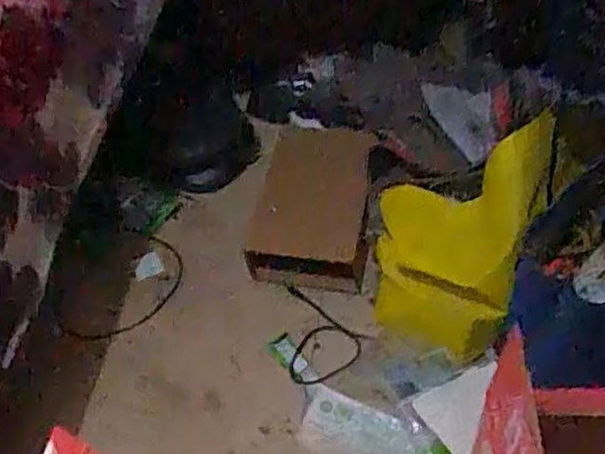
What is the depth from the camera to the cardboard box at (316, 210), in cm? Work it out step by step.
Edges: (309, 128), (309, 288)
Actual size across the line of sight ≈ 20.1 cm
Apparent size = 288 − 128 = 160 px
Focal length ≈ 710 px
Depth = focal length × actual size / apparent size = 710 × 20.1 / 160 = 89.2 cm
